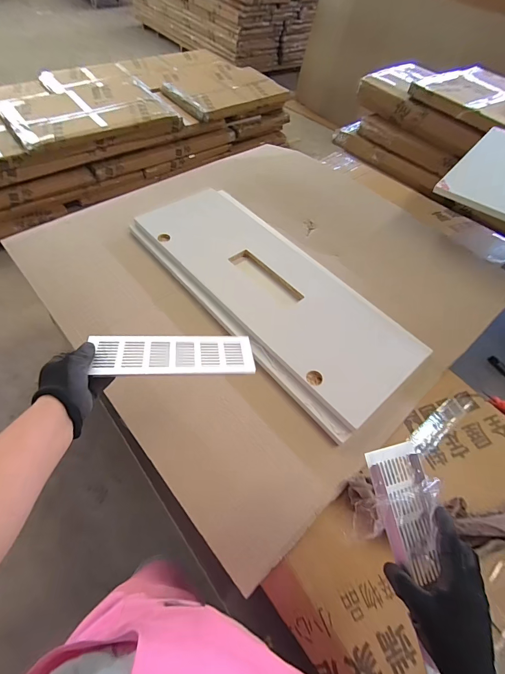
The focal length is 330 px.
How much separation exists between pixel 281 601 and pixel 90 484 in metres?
0.93

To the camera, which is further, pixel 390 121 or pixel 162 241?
pixel 390 121

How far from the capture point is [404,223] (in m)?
0.93

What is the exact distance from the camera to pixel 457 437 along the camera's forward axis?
2.181ft

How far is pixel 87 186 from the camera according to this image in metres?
2.06

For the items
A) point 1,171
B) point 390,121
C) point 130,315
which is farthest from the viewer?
point 1,171

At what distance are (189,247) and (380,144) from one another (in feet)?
3.31

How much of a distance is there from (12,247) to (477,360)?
4.092ft

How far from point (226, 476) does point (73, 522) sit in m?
0.88

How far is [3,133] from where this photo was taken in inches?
76.68

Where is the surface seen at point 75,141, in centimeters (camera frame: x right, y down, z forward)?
(-102.4, -113.2, 189.2)

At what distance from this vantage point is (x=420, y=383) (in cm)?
73.0

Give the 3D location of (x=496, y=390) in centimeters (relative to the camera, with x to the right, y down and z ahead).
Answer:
(60.8, 13.5, 81.3)

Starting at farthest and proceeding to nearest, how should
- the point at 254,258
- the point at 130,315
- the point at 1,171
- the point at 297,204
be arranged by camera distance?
the point at 1,171, the point at 297,204, the point at 254,258, the point at 130,315

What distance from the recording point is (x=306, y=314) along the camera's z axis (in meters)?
0.77

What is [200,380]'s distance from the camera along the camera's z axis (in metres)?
0.65

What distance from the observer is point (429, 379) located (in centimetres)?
74.0

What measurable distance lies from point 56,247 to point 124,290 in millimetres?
237

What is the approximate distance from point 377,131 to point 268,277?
99.3cm

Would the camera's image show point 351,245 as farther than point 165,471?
Yes

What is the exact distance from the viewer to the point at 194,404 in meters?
0.63

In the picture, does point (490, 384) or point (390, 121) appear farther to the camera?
point (390, 121)

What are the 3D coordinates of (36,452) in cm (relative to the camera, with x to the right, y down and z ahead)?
(-21.1, 11.3, 31.9)
